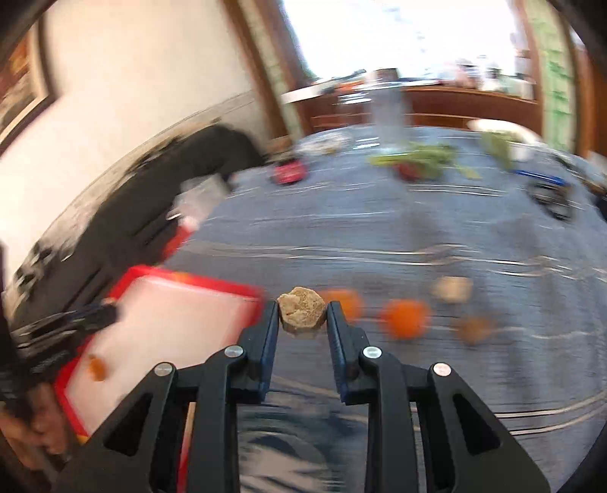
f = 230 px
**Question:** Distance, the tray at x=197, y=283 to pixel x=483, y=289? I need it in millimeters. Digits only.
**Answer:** 298

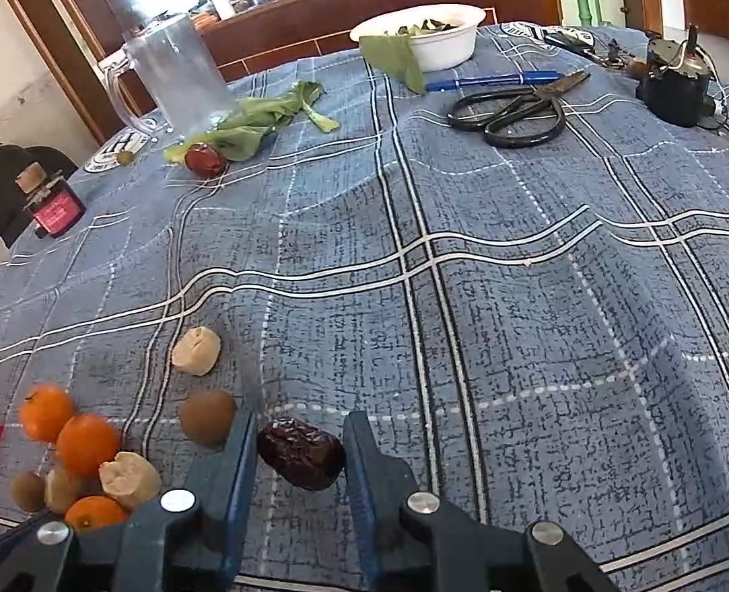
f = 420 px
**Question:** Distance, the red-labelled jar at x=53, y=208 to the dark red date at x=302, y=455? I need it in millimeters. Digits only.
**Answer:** 440

